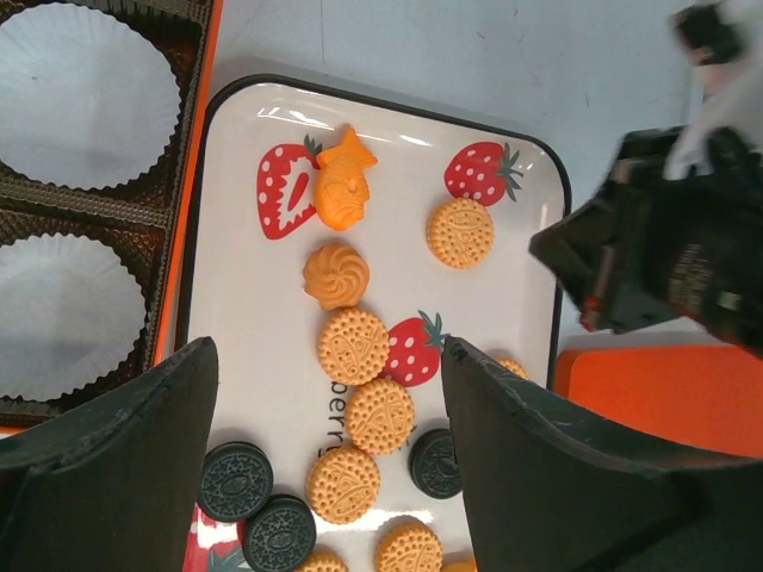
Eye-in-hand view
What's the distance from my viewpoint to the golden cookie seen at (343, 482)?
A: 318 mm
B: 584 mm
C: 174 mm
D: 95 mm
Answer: A: 318 mm
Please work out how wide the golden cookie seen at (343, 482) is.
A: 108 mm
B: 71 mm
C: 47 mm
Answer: C: 47 mm
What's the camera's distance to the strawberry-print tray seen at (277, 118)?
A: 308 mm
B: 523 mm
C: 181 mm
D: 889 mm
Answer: A: 308 mm
